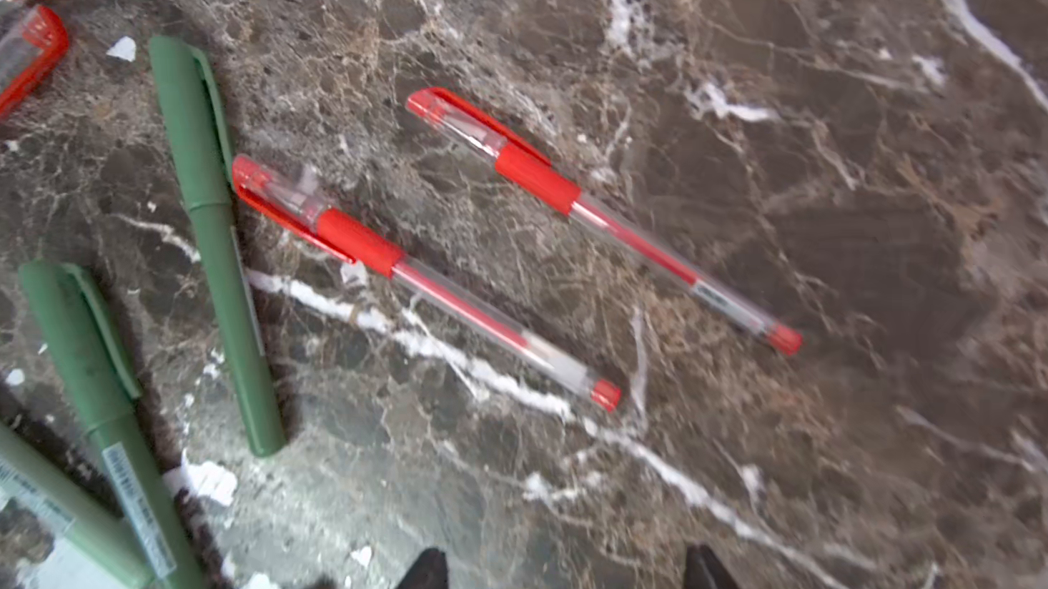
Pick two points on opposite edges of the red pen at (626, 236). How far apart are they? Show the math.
Physical size ≈ 14.7 cm
Edge pixels: (418, 91), (793, 353)
Size in pixels = √((793 − 418)² + (353 − 91)²) = 457 px
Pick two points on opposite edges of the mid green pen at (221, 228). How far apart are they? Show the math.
Physical size ≈ 13.6 cm
Edge pixels: (175, 38), (276, 451)
Size in pixels = √((276 − 175)² + (451 − 38)²) = 425 px
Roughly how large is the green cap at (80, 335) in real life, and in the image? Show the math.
Physical size ≈ 5.5 cm
Edge pixels: (49, 262), (116, 417)
Size in pixels = √((116 − 49)² + (417 − 262)²) = 169 px
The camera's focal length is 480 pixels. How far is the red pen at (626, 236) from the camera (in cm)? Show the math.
Distance = focal length × physical size / size in pixels = 480 × 14.7 / 457 = 15.4 cm
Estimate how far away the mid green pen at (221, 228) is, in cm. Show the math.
Distance = focal length × physical size / size in pixels = 480 × 13.6 / 425 = 15.4 cm
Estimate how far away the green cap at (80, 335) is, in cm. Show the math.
Distance = focal length × physical size / size in pixels = 480 × 5.5 / 169 = 15.6 cm
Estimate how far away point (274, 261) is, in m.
0.170
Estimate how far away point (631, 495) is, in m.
0.161
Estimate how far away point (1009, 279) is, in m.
0.161
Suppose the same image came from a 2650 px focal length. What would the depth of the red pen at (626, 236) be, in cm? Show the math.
Distance = focal length × physical size / size in pixels = 2650 × 14.7 / 457 = 85.2 cm
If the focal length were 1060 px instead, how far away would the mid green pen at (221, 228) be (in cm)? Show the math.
Distance = focal length × physical size / size in pixels = 1060 × 13.6 / 425 = 33.9 cm
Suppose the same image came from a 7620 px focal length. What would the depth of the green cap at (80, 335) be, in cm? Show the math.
Distance = focal length × physical size / size in pixels = 7620 × 5.5 / 169 = 248.0 cm
